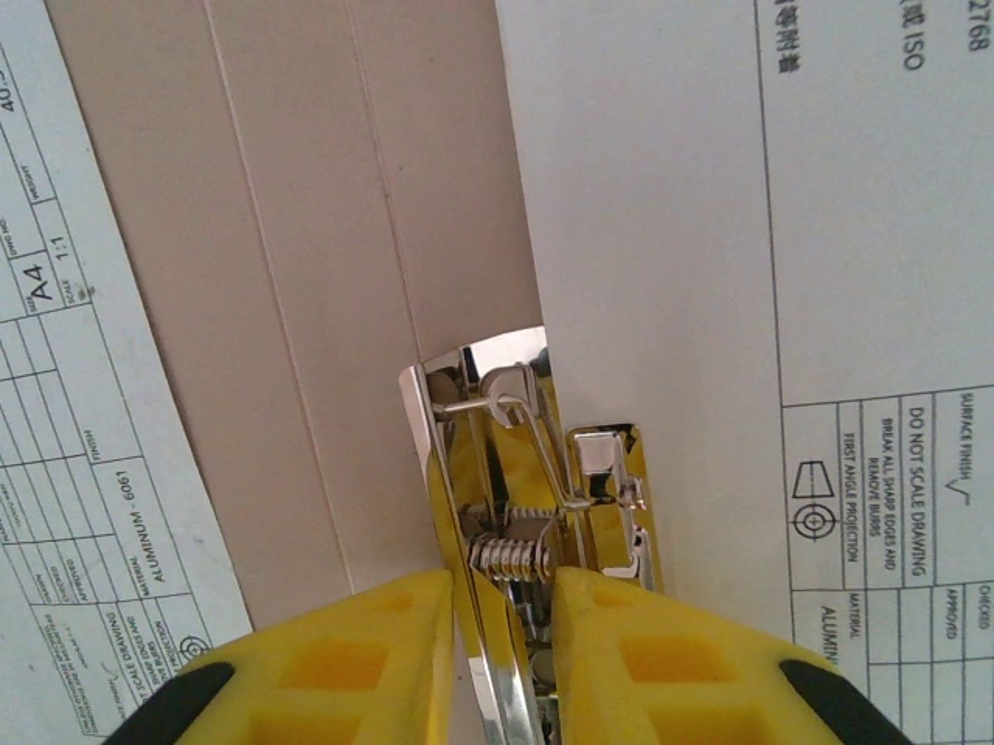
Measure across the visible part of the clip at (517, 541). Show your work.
Real span ~ 3.1 cm
Edge pixels: (444, 559), (649, 509)
Span in the image = sqrt((649 - 444)**2 + (559 - 509)**2) = 211 px
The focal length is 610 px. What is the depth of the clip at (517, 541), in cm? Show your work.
Depth = focal length * real span / span in the image = 610 * 3.1 / 211 = 9.0 cm
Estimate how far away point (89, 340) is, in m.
0.101
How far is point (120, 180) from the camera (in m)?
0.093
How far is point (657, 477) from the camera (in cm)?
8.7
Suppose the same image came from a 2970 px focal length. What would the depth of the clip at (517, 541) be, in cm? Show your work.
Depth = focal length * real span / span in the image = 2970 * 3.1 / 211 = 43.6 cm
